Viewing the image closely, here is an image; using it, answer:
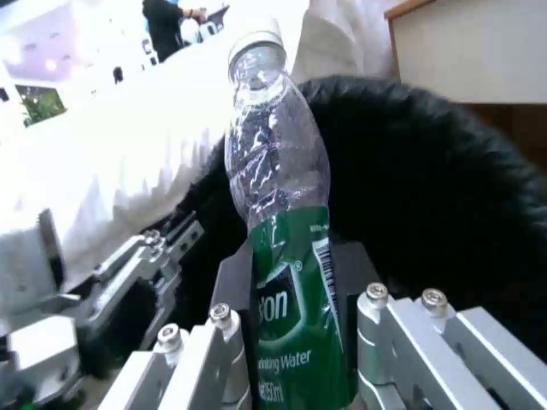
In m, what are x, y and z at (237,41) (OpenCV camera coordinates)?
(-0.017, -0.057, 0.132)

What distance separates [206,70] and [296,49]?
217mm

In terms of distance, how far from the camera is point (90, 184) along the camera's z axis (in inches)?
23.03

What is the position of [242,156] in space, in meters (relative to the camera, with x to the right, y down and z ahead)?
(-0.014, -0.015, 0.124)

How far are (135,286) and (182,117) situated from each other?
1.578 ft

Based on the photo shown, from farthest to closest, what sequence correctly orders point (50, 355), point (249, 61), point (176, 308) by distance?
1. point (176, 308)
2. point (50, 355)
3. point (249, 61)

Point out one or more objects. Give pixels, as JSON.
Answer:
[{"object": "green label", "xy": [284, 228]}, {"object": "black bag", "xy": [444, 187]}]

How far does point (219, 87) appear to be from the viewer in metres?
0.623

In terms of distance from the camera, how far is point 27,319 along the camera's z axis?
0.558 feet

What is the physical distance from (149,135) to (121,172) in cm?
8.3

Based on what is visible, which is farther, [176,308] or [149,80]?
[149,80]

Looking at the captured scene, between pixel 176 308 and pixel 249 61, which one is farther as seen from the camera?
pixel 176 308

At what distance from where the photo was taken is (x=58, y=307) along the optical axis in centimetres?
17.9

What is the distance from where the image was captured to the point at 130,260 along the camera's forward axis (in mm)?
193

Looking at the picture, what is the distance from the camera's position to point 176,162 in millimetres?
616

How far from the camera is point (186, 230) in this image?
22.1cm

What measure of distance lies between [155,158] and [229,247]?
44.7 cm

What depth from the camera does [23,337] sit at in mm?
165
